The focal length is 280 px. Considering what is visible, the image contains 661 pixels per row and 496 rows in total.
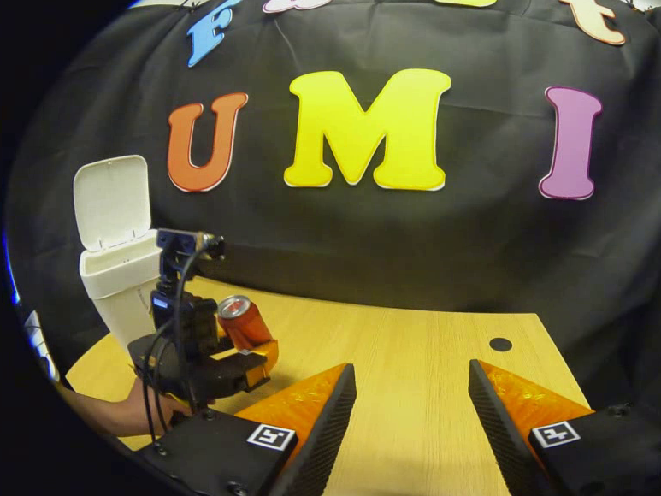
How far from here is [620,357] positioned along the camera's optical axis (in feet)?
1.33

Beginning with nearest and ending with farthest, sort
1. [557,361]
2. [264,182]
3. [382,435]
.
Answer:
1. [382,435]
2. [557,361]
3. [264,182]

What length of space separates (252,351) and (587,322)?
0.83 m

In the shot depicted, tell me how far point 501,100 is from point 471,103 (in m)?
0.07

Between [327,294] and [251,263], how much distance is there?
23.5 cm

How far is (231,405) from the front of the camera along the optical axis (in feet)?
1.33

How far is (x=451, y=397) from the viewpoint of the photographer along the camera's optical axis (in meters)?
0.39

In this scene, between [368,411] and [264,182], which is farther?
[264,182]

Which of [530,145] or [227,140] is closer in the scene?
[530,145]

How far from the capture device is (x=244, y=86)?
592 mm

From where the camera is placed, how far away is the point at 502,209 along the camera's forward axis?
47.8cm

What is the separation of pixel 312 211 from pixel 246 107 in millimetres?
370

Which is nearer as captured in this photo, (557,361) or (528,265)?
(557,361)

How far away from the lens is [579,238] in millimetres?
428

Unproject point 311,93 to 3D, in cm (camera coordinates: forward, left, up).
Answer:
(54.0, 7.2, 39.5)

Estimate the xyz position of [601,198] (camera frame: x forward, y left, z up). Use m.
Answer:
(0.371, -0.586, 0.131)

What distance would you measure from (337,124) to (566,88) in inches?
20.98

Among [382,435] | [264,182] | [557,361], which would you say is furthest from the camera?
[264,182]

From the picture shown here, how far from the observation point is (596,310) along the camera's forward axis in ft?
1.50

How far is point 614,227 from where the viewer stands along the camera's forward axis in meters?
0.37

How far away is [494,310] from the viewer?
59.9 cm

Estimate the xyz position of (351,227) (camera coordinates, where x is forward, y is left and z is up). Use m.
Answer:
(0.609, -0.047, 0.053)

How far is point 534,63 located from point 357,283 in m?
0.76
